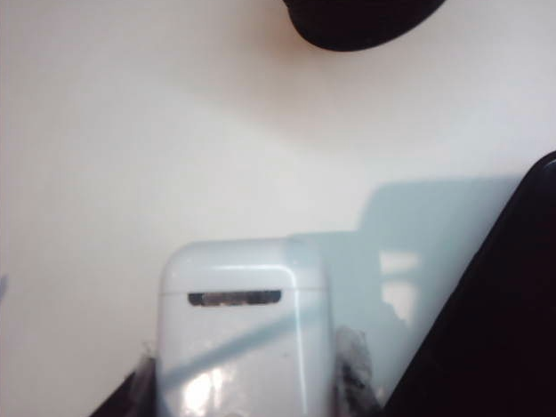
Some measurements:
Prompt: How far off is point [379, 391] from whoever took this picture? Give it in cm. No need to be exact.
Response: Point [379, 391] lies at roughly 13 cm from the camera.

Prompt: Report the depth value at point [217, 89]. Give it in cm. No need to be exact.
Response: The depth of point [217, 89] is 21 cm.

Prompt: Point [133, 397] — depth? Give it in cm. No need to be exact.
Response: By my estimate, point [133, 397] is 8 cm from the camera.

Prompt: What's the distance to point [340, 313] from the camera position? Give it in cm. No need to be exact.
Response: In this image, the depth of point [340, 313] is roughly 15 cm.

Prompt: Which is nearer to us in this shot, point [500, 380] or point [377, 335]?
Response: Looking at point [500, 380] and point [377, 335], the camera sits closer to point [500, 380].

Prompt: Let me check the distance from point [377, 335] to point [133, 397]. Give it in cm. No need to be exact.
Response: The 3D distance between point [377, 335] and point [133, 397] comes to 8 cm.

